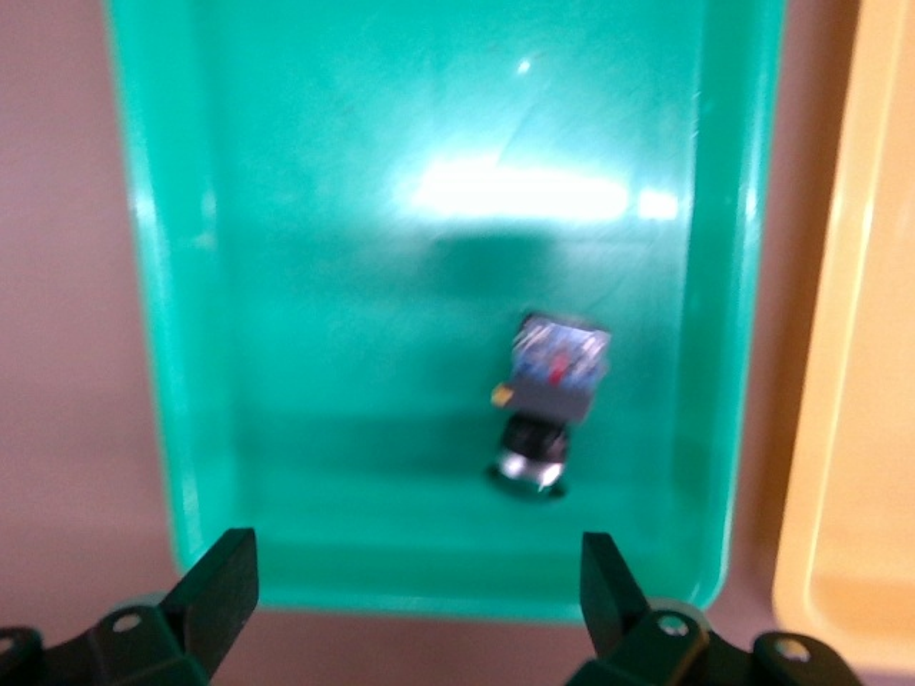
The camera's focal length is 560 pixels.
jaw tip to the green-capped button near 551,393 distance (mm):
88
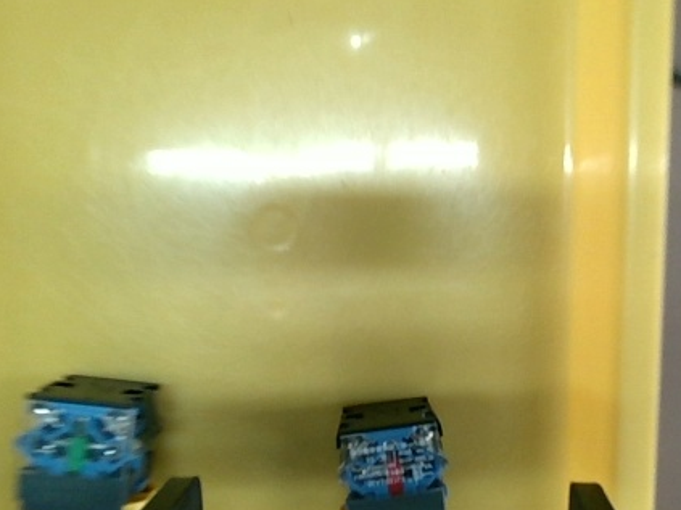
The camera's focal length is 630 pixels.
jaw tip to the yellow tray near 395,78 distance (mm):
140
